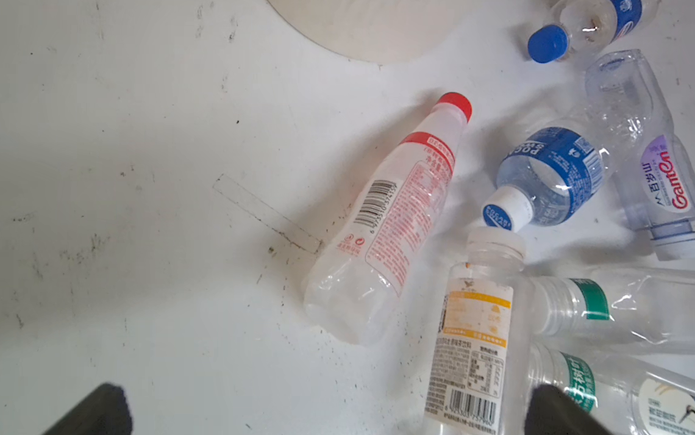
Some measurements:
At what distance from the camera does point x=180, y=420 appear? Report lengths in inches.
10 in
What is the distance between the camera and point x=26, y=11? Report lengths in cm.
26 cm
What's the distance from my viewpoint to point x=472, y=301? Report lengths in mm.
272 mm
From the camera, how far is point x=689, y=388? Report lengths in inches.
12 in
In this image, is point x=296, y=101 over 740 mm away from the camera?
nope
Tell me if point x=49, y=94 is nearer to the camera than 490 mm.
yep
